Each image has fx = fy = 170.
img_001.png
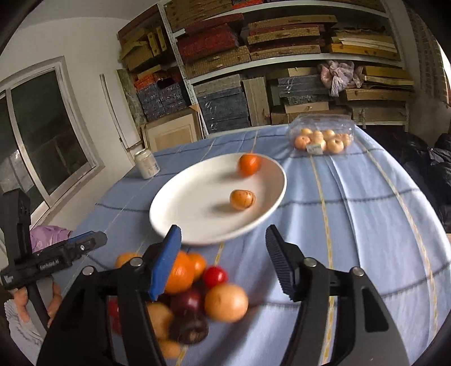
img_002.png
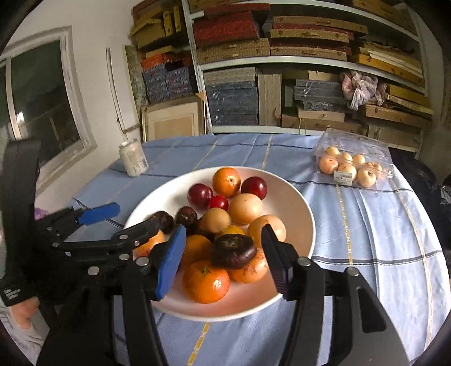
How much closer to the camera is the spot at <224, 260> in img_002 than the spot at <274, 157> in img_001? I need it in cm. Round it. 27 centimeters
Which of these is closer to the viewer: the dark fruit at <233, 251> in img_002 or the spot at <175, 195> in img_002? the dark fruit at <233, 251> in img_002
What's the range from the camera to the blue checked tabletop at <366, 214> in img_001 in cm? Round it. roughly 19 centimeters
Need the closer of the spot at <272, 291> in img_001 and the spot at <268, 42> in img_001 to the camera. the spot at <272, 291> in img_001
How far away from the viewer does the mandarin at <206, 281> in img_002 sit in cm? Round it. roughly 14 centimeters
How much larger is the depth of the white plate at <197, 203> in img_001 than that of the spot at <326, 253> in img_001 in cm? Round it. roughly 16 centimeters
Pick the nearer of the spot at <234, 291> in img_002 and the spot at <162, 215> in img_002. the spot at <234, 291> in img_002
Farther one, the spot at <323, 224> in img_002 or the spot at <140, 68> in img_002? the spot at <140, 68> in img_002
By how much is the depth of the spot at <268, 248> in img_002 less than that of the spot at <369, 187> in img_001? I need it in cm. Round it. 14 centimeters
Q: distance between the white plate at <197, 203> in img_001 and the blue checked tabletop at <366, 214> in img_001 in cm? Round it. roughly 31 centimeters
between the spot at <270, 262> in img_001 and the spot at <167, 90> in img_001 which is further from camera the spot at <167, 90> in img_001
